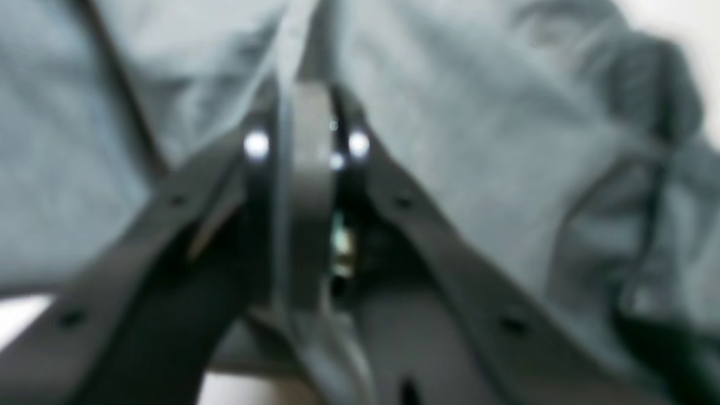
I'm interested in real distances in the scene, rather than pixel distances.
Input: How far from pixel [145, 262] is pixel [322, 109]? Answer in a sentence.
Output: The vector from pixel [322, 109] to pixel [145, 262] has a length of 4.9 cm.
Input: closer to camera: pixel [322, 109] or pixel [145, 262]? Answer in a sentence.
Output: The nearer to the camera, of pixel [322, 109] and pixel [145, 262], is pixel [145, 262].
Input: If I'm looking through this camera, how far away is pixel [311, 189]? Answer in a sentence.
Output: From where the picture was taken, pixel [311, 189] is about 9.6 cm away.
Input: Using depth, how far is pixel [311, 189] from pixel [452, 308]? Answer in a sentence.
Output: The distance of pixel [311, 189] from pixel [452, 308] is about 3.7 cm.
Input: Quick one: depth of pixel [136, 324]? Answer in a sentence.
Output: In this image, the depth of pixel [136, 324] is roughly 6.3 cm.
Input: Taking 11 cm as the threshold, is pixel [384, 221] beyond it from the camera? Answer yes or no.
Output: No.
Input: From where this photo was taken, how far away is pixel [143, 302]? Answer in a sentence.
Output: Relative to the camera, pixel [143, 302] sits at a depth of 6.6 cm.
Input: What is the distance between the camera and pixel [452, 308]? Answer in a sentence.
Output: Pixel [452, 308] sits 6.8 cm from the camera.
